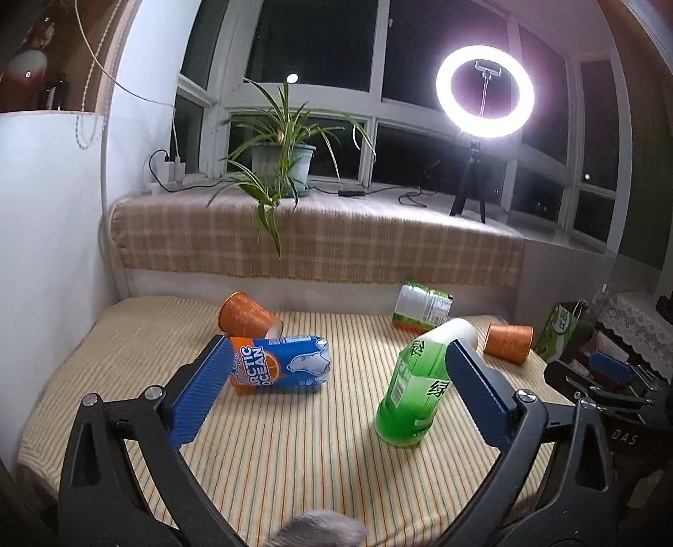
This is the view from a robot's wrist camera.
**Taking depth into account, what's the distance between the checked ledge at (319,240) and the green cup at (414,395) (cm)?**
30.9cm

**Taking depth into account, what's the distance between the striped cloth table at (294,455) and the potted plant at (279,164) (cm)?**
39.0cm

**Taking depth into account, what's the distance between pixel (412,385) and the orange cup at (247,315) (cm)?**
24.7cm

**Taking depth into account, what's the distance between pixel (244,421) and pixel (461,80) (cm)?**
80.2cm

